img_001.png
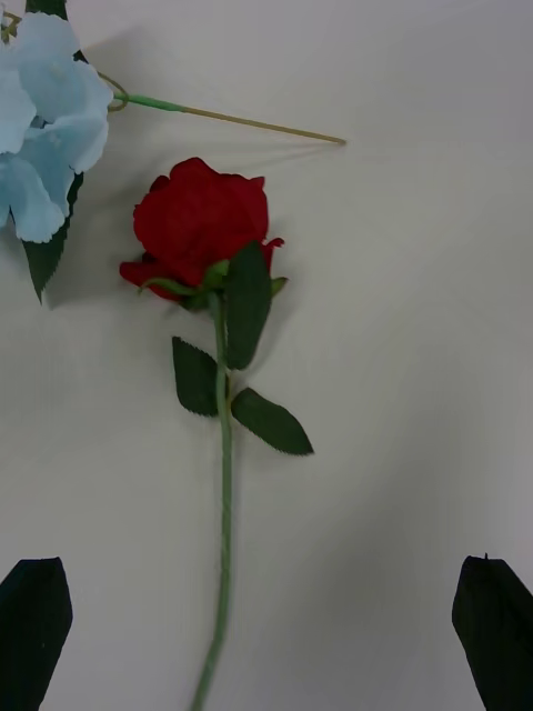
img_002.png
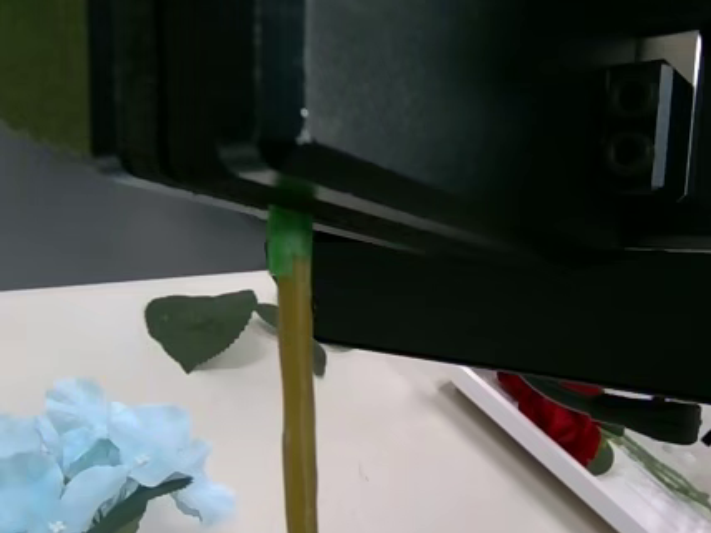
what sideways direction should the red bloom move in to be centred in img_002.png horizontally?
left

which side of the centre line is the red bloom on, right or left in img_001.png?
left

